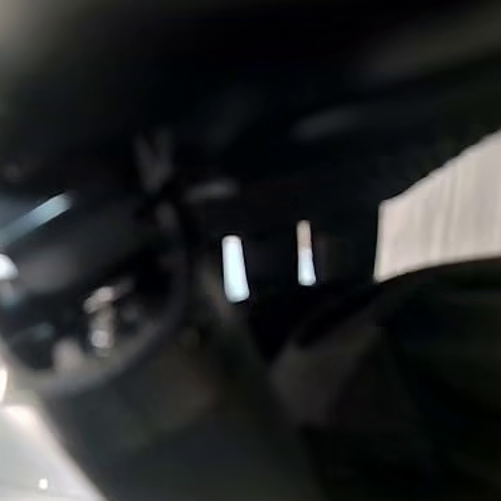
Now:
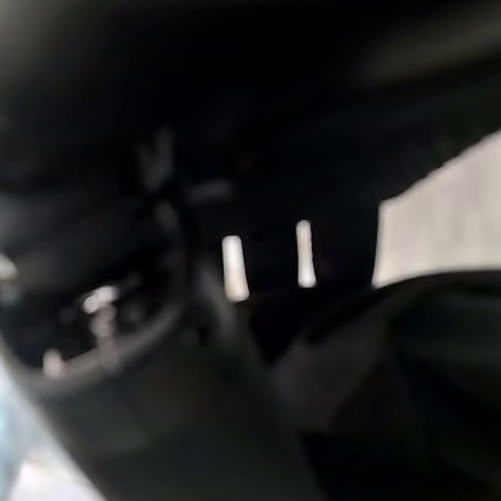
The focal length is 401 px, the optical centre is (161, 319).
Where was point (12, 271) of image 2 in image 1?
on the gripper
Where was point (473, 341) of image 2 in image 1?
moved
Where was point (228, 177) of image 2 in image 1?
on the gripper
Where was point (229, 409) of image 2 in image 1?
on the gripper
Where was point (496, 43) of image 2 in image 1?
on the gripper
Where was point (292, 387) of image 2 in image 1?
on the gripper
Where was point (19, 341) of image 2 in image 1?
on the gripper
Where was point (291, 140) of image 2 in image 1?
on the gripper
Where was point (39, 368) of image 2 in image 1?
on the gripper
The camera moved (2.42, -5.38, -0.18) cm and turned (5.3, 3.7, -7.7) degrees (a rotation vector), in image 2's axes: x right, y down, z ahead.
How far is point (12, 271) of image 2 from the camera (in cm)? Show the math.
Match in image 1: it moves with the camera, so can't triangulate
Depth by eye ≈ 5.9 cm
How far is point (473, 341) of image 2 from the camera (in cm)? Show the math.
Match in image 1: it moved, so can't triangulate
Depth by eye ≈ 9.1 cm
